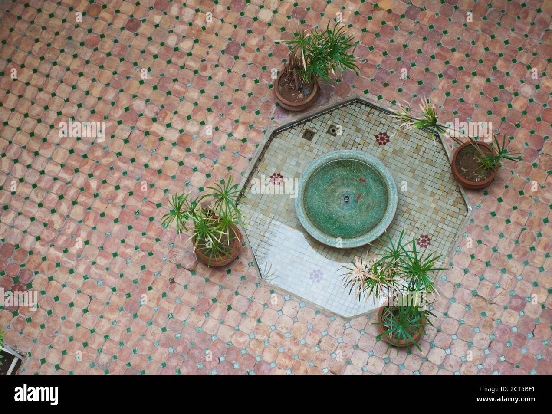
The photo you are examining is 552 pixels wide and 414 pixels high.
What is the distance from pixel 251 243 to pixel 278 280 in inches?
27.8

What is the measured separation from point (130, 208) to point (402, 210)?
13.9ft

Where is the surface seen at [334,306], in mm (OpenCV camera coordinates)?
(888, 1498, 8268)

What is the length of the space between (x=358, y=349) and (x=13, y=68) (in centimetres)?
717

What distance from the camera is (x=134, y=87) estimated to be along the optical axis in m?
8.93

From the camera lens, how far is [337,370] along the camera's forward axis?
803cm

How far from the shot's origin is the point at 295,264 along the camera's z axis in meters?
8.42

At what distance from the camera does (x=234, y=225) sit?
828 cm

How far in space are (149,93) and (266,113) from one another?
1.95 meters

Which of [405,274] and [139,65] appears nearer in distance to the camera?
[405,274]

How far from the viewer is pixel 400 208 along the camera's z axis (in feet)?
27.8

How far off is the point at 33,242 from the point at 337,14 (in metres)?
6.11

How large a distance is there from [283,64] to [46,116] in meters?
3.95

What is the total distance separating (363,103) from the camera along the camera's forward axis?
882 centimetres

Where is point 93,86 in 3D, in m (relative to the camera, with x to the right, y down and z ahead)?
(-2.98, -1.97, 8.96)

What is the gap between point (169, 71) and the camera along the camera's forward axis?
29.4 feet

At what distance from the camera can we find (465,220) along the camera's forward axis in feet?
27.4

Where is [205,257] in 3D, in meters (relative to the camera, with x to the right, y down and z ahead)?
(-1.03, 0.74, 8.07)

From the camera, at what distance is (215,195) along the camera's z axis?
8443mm
